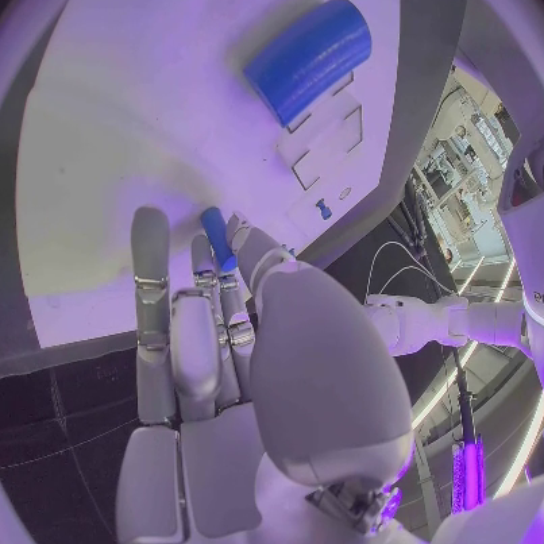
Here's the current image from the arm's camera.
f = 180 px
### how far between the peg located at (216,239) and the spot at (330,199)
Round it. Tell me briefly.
Roughly 0.18 metres.

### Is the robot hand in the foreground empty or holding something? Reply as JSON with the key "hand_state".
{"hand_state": "holding something"}

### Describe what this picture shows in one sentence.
A grey robot hand holds a small blue cylinder over a white table, where a larger curved blue object and a tiny blue piece also sit, with a workshop-like space in the background.

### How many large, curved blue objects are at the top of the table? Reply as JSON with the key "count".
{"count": 1}

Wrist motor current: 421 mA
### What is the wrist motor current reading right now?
421 mA

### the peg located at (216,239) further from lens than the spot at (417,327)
Nope

